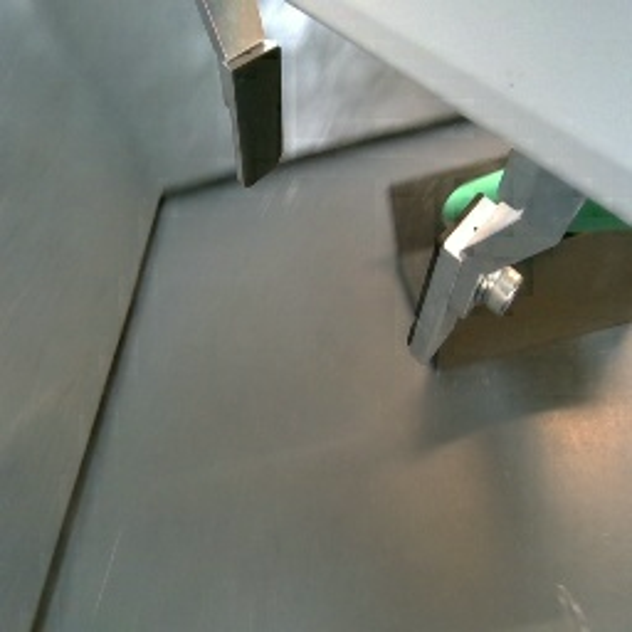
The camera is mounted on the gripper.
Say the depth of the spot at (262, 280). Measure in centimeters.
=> 30.0 centimeters
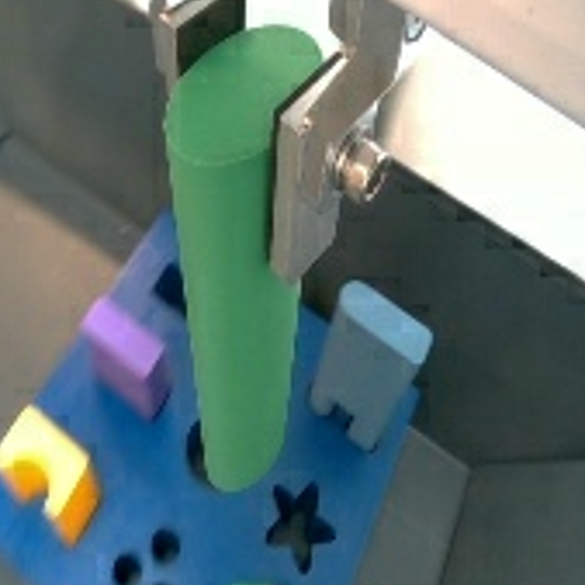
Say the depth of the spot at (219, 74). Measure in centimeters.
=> 13.3 centimeters
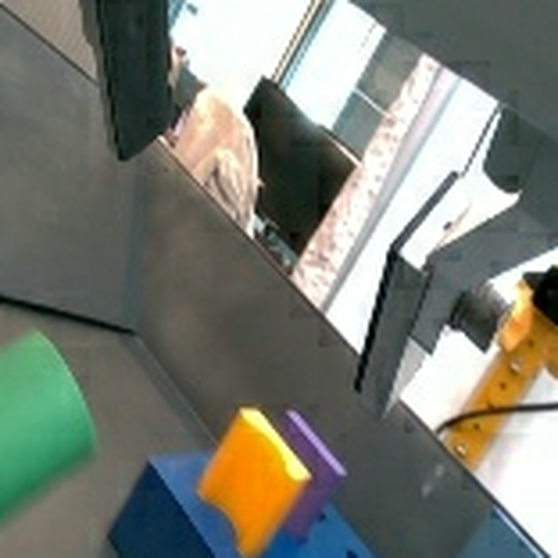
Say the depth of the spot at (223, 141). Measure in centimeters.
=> 152.0 centimeters
